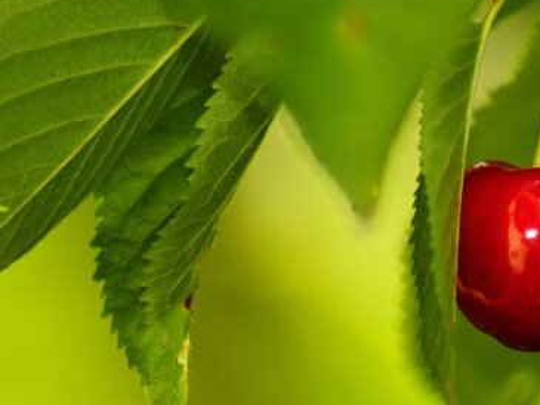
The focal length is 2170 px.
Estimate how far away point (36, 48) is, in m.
0.25
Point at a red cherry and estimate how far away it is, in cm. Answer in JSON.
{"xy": [533, 254], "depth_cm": 25.0}
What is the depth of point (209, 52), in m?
0.26
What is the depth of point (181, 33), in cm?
25.2
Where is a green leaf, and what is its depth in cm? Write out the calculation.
Position in the image: (443, 203)
Opposite edges: (449, 401), (472, 25)
Size in pixels = sqrt((472 - 449)**2 + (401 - 25)**2) = 377 px
Actual size ~ 3.9 cm
Distance = focal length * actual size / size in pixels = 2170 * 3.9 / 377 = 22.4 cm
